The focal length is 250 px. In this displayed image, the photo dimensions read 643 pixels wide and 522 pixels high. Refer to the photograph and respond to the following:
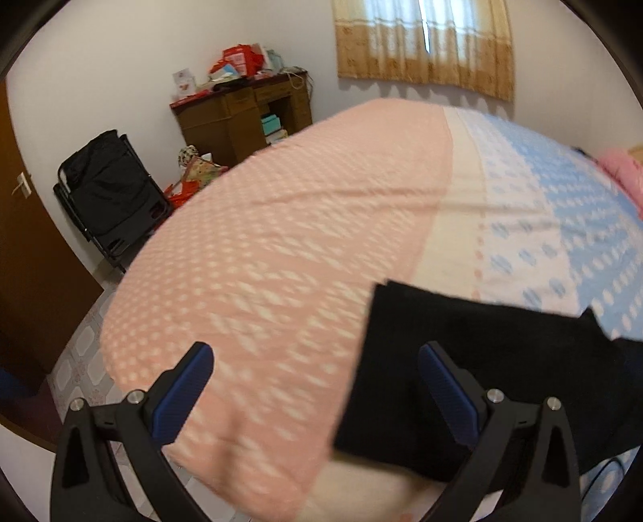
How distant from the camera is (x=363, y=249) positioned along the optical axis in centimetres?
24.5

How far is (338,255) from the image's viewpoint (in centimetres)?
24.1

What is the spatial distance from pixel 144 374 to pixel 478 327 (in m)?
0.281

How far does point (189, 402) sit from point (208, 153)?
191.2 cm

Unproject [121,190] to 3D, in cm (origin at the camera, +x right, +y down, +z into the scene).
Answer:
(-117.9, -51.0, 109.9)

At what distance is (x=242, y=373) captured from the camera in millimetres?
166

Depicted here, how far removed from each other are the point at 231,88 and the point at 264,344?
1703 millimetres

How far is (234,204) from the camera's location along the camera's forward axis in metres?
0.332

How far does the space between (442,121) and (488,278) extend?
79.5 cm

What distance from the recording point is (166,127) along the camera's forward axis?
1375 millimetres

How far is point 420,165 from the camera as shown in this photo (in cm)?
39.2

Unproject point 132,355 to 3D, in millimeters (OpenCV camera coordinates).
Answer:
(-186, 83, 192)

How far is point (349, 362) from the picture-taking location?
16.4 cm

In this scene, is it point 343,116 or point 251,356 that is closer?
point 251,356

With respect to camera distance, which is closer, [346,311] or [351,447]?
[351,447]

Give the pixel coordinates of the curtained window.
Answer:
[425, 44]

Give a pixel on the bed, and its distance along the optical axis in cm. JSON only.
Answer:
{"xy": [306, 224], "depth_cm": 28.1}

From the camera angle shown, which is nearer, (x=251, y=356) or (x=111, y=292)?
(x=251, y=356)

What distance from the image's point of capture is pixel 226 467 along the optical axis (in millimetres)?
118
